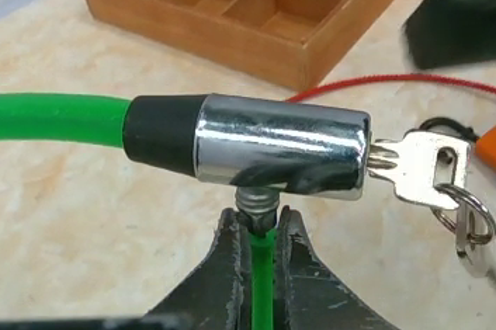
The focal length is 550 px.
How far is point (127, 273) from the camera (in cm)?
34.9
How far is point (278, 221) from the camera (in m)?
0.134
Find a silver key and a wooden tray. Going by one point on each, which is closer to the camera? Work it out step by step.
Silver key: at (405, 163), depth ≈ 12.7 cm
Wooden tray: at (290, 4), depth ≈ 50.8 cm
Depths: 12.7 < 50.8
Closer: silver key
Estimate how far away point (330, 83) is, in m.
0.441
